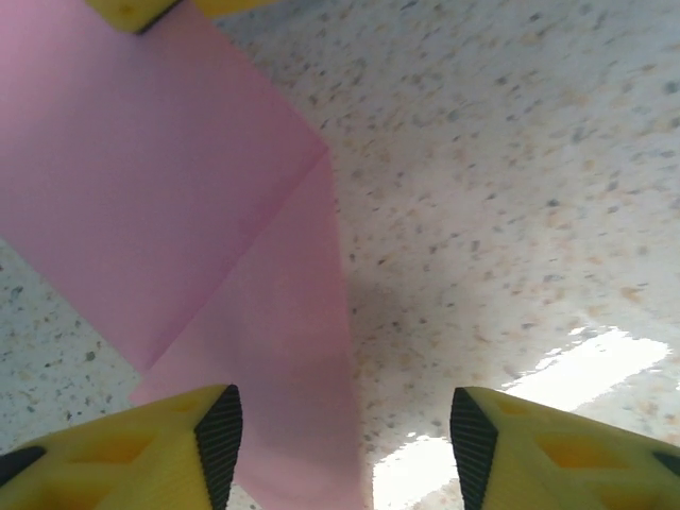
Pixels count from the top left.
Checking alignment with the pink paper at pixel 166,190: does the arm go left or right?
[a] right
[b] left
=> [b]
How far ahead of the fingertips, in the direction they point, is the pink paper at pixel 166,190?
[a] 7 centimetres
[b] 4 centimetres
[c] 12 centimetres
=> [a]
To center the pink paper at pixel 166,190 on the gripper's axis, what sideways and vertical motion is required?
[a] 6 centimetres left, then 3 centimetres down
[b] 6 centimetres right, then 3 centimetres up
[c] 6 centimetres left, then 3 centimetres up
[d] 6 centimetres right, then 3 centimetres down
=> [c]
